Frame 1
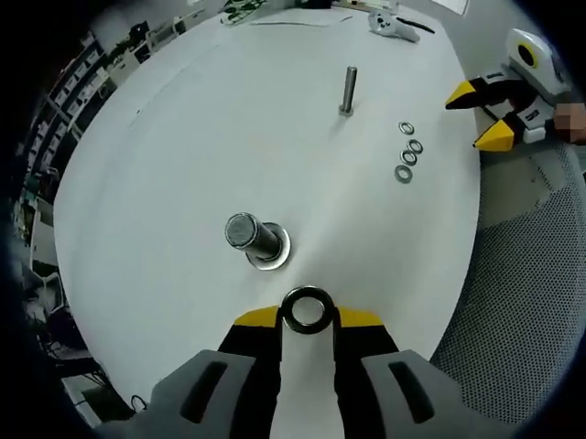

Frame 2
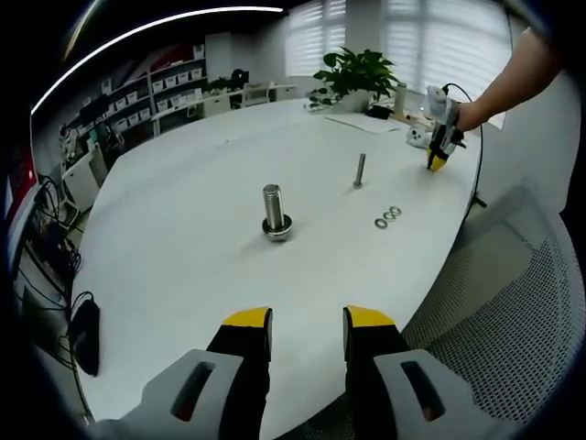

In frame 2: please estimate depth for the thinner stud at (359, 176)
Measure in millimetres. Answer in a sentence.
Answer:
The camera is separated from the thinner stud at (359, 176) by 310 millimeters.
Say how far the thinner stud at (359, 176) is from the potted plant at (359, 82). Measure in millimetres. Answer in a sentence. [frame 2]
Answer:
The thinner stud at (359, 176) and the potted plant at (359, 82) are 771 millimeters apart.
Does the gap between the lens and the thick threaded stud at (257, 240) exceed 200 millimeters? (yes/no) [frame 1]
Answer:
no
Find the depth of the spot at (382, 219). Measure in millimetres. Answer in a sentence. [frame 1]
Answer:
The spot at (382, 219) is at a depth of 159 millimeters.
